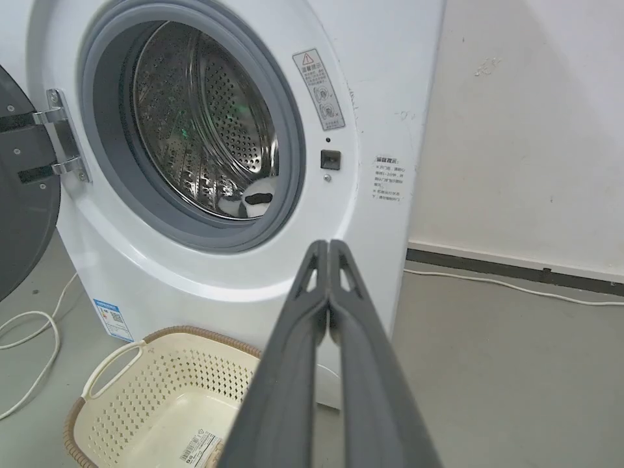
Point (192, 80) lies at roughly 63.9 cm from the camera.
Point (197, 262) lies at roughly 54.7 cm from the camera.
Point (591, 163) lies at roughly 71.8 cm from the camera.
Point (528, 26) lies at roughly 65.6 cm from the camera.
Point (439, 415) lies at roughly 59.3 cm from the camera.
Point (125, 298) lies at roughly 64.3 cm from the camera.
